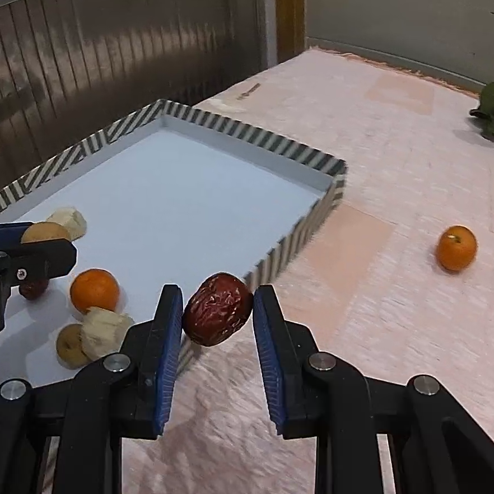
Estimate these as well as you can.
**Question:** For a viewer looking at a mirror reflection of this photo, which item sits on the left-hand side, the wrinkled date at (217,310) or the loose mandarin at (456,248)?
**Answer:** the loose mandarin

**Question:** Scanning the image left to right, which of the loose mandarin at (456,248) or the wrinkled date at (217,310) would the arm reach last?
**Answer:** the loose mandarin

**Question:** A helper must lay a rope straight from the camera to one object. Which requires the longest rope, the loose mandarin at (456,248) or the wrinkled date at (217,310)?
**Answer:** the loose mandarin

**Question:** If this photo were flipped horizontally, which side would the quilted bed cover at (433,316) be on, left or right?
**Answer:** left

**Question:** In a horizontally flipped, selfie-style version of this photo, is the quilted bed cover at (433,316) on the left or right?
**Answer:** left

